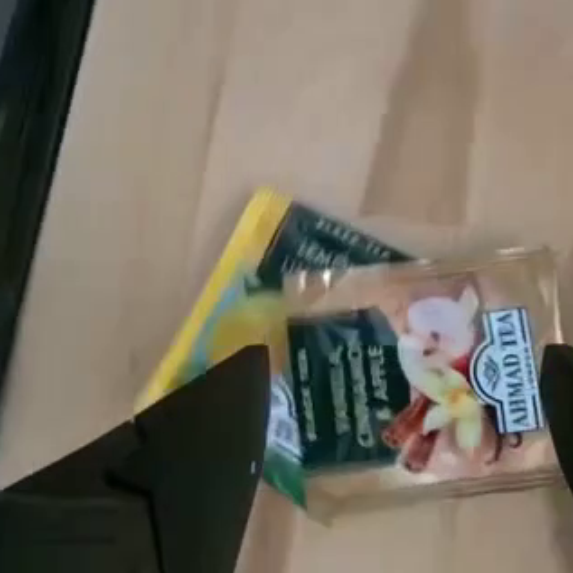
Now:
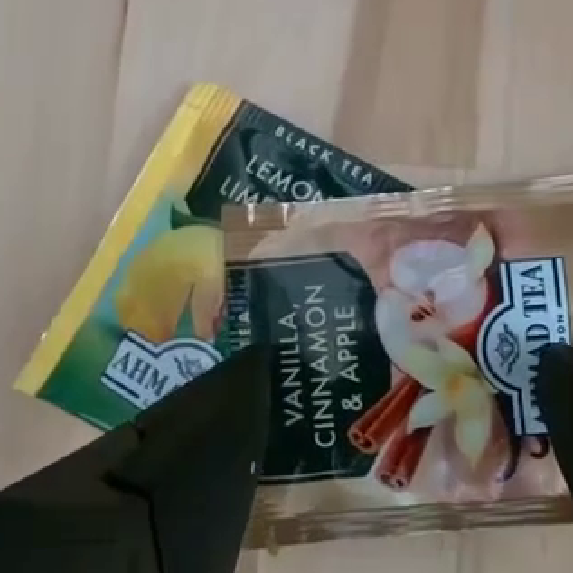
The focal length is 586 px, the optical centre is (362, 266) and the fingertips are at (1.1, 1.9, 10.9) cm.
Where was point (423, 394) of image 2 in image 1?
[433, 406]
